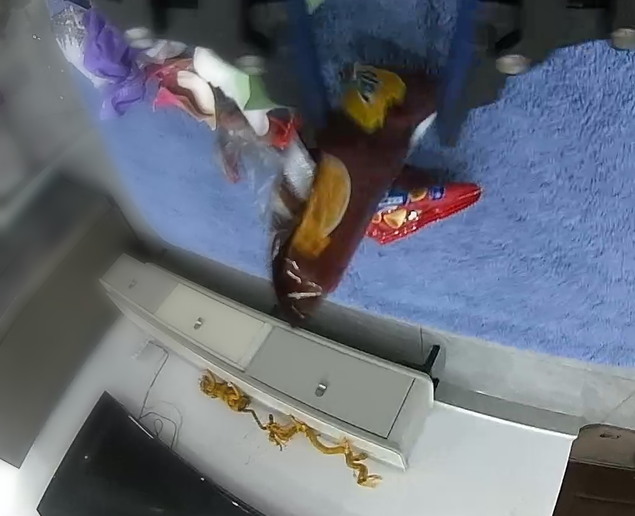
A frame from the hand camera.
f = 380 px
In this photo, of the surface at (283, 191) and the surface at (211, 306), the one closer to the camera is the surface at (283, 191).
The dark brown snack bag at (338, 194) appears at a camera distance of 11.0 centimetres.
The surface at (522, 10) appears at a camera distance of 5.2 centimetres.
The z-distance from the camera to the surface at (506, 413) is 126.7 centimetres.
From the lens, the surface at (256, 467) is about 137.4 centimetres away.
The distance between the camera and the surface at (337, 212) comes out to 11.0 centimetres.
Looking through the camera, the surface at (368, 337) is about 145.8 centimetres away.
